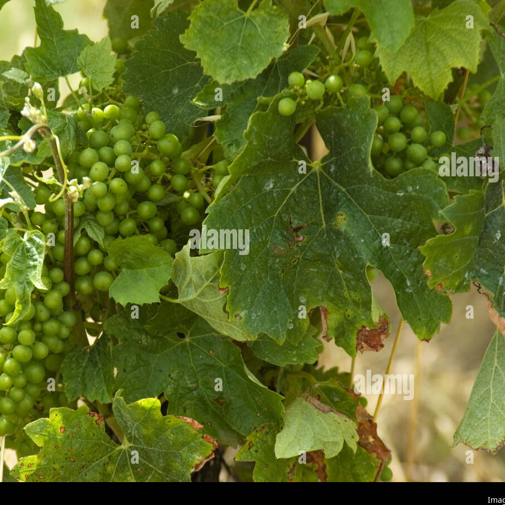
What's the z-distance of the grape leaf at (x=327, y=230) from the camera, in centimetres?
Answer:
The camera is 59.0 centimetres from the grape leaf at (x=327, y=230).
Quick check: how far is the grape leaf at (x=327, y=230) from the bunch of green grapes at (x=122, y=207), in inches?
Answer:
They're about 4.8 inches apart.
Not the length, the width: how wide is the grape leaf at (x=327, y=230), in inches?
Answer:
Around 6.1 inches, I'd say.
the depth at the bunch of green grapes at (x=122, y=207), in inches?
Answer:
Somewhere near 23.8 inches.
